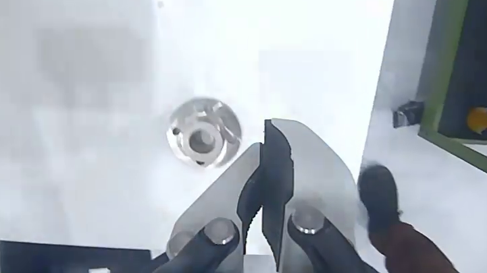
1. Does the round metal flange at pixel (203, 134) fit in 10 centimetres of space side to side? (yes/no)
Yes.
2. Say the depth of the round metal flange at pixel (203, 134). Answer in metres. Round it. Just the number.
0.24
